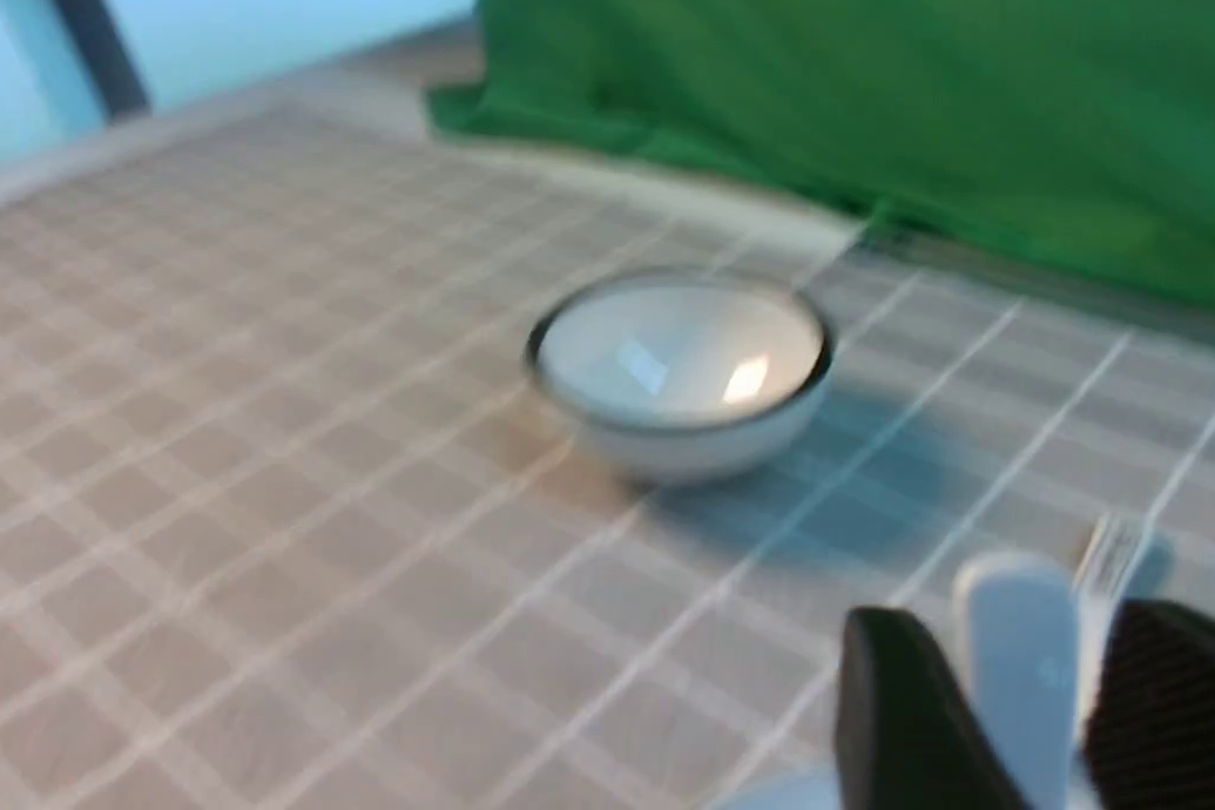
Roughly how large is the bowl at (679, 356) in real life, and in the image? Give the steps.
Physical size ≈ 10.3 cm
Edge pixels: (532, 376), (827, 376)
Size in pixels = 827 - 532 = 295 px
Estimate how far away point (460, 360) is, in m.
0.467
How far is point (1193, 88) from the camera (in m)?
0.463
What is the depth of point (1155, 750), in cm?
10.0
